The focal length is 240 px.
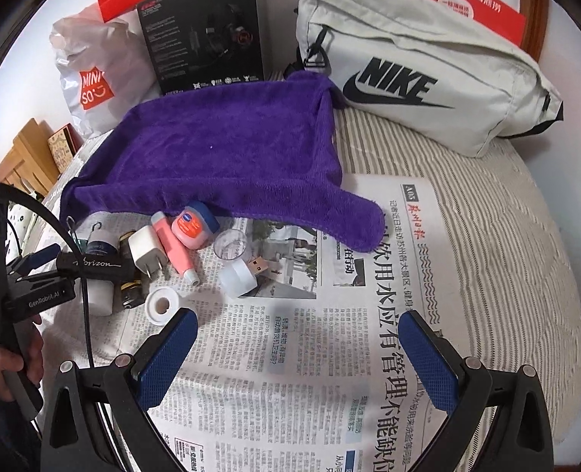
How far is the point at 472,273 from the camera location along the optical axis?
0.520 ft

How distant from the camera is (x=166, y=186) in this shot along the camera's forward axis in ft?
0.597

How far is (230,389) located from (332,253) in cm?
12.3

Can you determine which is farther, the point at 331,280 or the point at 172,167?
the point at 172,167

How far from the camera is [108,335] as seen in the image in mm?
147

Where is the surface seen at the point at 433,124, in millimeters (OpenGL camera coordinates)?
(176, 141, -230)

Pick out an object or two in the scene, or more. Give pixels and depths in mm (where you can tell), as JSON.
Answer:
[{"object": "pink tube", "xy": [175, 247], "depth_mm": 178}, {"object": "white plug", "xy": [146, 249], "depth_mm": 165}, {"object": "USB light", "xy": [240, 276], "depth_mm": 152}, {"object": "grey Nike bag", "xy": [427, 78], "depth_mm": 189}, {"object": "black box", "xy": [205, 32]}, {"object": "clear cup", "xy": [230, 245]}]

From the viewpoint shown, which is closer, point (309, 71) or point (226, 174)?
point (226, 174)

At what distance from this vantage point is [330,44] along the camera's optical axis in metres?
0.221

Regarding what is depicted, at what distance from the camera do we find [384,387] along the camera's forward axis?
0.117 meters

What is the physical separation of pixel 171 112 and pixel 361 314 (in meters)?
0.386

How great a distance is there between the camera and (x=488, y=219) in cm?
18.7

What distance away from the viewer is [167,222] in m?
0.193

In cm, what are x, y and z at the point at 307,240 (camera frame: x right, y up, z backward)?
(1.4, -0.3, -18.7)

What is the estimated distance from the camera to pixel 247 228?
0.197 metres

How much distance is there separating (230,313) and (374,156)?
21.3 cm

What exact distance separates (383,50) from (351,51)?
0.132 ft
